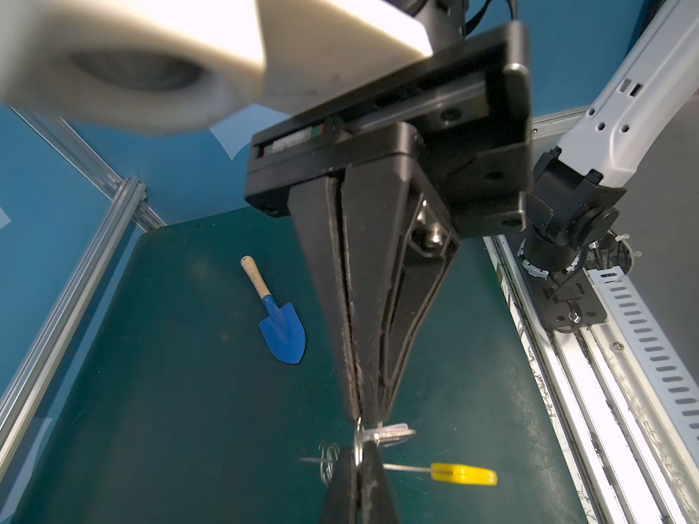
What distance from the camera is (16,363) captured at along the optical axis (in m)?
0.43

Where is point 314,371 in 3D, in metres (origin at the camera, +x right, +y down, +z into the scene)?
(-0.048, 0.144, 0.399)

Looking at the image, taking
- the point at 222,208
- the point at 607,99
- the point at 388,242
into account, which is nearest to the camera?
the point at 388,242

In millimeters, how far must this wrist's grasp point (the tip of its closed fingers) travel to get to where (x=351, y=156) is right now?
91

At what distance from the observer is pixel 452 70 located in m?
0.09

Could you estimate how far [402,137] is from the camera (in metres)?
0.09

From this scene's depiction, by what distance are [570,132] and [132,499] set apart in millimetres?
645

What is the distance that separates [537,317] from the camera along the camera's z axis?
0.37m

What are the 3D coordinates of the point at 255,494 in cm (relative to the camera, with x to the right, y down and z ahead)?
(-11.1, 25.8, 33.0)

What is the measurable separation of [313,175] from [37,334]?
0.62m

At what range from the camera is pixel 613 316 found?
1.160 feet

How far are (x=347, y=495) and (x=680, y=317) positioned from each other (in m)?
0.47

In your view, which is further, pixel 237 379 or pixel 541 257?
pixel 237 379

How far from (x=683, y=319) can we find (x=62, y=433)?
86.4 cm

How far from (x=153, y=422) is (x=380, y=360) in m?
0.47

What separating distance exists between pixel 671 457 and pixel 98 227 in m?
0.88

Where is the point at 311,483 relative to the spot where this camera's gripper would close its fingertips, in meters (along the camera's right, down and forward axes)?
(-0.044, 0.181, 0.233)

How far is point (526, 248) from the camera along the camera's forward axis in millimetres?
391

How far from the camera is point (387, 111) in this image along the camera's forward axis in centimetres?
9.7

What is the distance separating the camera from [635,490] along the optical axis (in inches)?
10.20

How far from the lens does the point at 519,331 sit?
371 millimetres

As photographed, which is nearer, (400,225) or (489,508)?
(400,225)

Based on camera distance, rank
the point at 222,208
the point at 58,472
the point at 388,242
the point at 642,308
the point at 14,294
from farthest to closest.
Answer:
the point at 222,208 → the point at 14,294 → the point at 58,472 → the point at 642,308 → the point at 388,242

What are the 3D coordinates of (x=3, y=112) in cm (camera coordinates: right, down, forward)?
(-55.0, -22.3, 50.1)

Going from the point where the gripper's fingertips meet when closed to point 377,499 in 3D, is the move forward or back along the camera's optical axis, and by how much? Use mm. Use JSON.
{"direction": "back", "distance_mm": 23}

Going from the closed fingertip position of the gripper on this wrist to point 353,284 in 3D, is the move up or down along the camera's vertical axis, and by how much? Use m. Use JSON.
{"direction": "up", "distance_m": 0.052}

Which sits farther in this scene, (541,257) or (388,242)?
(541,257)
